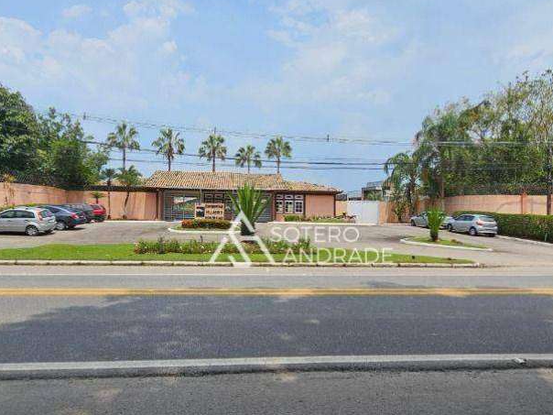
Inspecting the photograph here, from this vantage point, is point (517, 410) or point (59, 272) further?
point (59, 272)

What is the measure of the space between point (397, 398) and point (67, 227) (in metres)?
26.3

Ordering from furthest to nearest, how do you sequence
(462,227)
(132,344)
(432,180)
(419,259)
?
(432,180), (462,227), (419,259), (132,344)

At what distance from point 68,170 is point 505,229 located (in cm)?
3781

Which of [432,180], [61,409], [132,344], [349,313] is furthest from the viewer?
[432,180]

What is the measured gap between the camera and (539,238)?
78.1 feet

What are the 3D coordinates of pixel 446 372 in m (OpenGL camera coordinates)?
(1.76, -1.71, -4.09)

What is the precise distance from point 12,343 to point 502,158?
42.9 m

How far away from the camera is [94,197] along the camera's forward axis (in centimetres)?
3817

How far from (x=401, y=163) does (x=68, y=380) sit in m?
39.3

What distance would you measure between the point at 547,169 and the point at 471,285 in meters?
32.0

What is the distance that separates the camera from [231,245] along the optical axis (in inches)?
603

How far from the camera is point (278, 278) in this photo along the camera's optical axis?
32.1 feet

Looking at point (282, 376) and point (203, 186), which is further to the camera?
point (203, 186)

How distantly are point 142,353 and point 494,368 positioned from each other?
12.6ft

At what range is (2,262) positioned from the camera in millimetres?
11832

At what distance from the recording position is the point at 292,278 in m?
10.0

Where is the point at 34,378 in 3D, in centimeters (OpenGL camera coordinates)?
(-234, -166, -378)

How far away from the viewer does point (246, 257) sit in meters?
13.4

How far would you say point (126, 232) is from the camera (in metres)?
23.6

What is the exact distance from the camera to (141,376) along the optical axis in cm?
388

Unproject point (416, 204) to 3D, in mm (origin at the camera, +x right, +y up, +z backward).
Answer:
(14355, 270, -40700)
